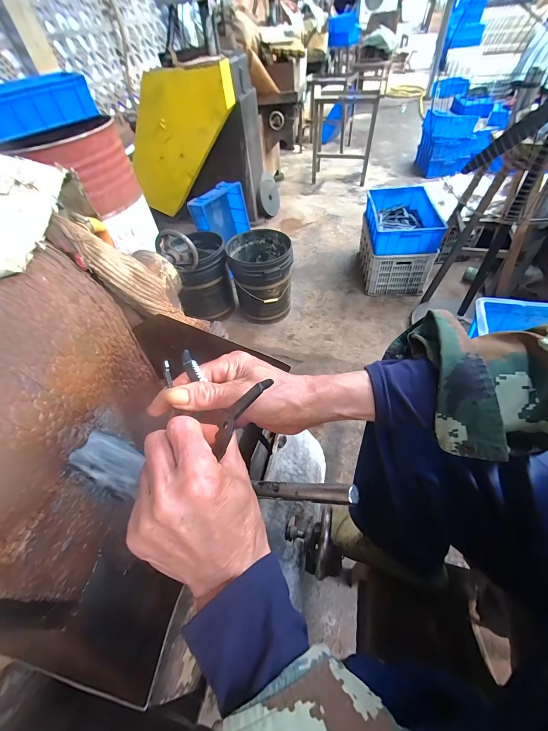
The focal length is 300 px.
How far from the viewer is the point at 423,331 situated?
12.35 inches

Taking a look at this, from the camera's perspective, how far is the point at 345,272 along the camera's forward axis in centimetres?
222.4

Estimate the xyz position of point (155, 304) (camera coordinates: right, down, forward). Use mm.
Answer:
(-212, -109, 538)

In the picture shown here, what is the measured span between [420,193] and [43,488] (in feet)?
7.843

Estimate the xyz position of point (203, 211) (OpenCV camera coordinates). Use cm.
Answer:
(-45.2, -99.1, 194.2)

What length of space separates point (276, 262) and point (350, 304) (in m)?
0.602

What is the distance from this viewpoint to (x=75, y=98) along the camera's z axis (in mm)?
1471

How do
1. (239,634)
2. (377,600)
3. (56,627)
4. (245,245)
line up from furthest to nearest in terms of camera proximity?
(245,245) → (377,600) → (56,627) → (239,634)

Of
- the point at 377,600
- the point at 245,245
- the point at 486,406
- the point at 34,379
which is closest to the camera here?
the point at 486,406

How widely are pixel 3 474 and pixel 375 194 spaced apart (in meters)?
2.258

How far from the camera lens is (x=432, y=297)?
192.7 centimetres

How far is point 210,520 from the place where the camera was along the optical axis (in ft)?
0.614

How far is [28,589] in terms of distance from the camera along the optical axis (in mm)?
359

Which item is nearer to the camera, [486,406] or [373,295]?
[486,406]

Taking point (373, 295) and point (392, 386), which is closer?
point (392, 386)

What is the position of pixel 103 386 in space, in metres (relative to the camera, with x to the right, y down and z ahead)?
(-0.291, 0.036, 0.515)

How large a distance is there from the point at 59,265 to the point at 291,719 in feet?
1.808

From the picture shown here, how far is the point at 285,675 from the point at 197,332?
42.2 centimetres

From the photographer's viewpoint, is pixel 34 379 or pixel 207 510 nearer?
pixel 207 510

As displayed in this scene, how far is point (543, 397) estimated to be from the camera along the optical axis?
0.809ft

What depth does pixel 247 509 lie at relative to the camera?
0.207m

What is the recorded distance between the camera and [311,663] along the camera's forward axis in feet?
0.584

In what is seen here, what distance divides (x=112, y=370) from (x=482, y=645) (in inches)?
32.48
